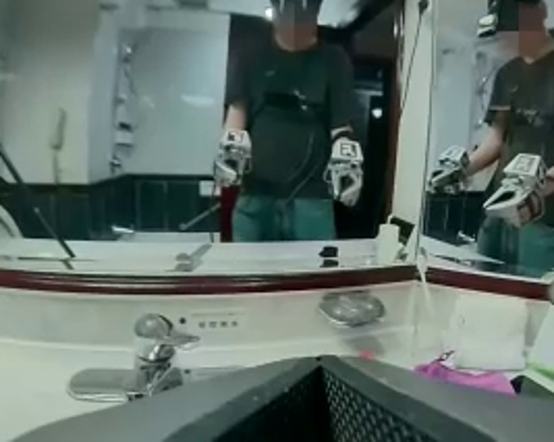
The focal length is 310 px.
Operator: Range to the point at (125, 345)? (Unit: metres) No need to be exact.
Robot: 0.49
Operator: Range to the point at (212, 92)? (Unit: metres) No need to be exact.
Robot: 2.32
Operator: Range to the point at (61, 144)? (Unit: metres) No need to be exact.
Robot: 1.65
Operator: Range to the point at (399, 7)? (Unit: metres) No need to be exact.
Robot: 1.02
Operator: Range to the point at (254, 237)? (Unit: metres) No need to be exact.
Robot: 1.12
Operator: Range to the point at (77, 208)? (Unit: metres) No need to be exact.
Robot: 1.76
